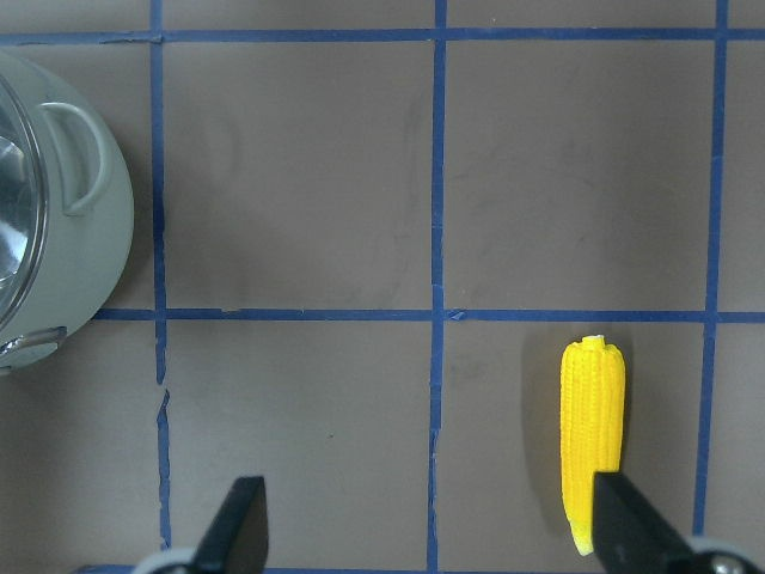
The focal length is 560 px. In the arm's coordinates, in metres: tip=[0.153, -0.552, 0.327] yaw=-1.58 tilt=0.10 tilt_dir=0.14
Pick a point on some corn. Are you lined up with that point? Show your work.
Corn: at (593, 364)
Spot straight below the gripper: (408, 352)
Error right in the picture ~ 0.147 m
Error up in the picture ~ -0.008 m
Picture right, in the arm's axes = (cos(yaw), sin(yaw)) = (cos(-1.58), sin(-1.58)) = (-0.009, -1.000)
Picture up, in the arm's axes = (-sin(yaw), cos(yaw)) = (1.000, -0.009)
Move = error right * picture right + error up * picture up = 0.147 * (-0.009, -1.000) + (-0.008) * (1.000, -0.009) = (-0.009, -0.147) m
New position = tip + move = (0.153, -0.552) + (-0.009, -0.147) = (0.144, -0.699) m
Distance to move = sqrt((-0.009)**2 + (-0.147)**2) = 0.147 m
Lined up (within 0.02 m)? 0.147 >= 0.02, so no
